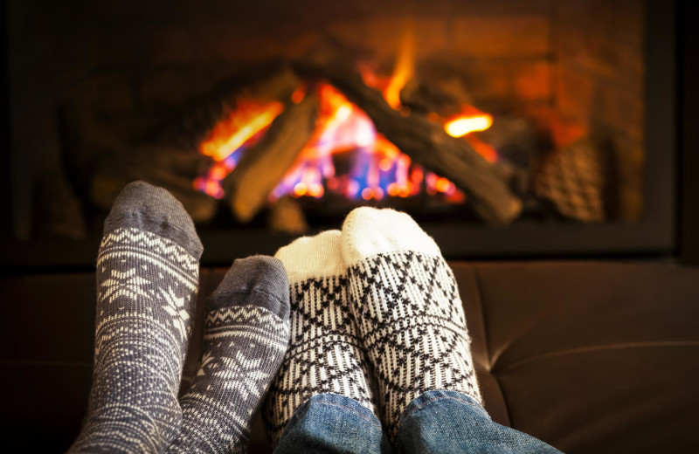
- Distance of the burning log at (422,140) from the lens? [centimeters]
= 161.4
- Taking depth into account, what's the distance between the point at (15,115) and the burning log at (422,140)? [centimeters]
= 67.8
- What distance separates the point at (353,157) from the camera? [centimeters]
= 168.3
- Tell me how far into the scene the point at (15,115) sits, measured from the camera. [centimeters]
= 160.2
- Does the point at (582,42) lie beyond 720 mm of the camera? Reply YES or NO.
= YES
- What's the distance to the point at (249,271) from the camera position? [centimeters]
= 109.9
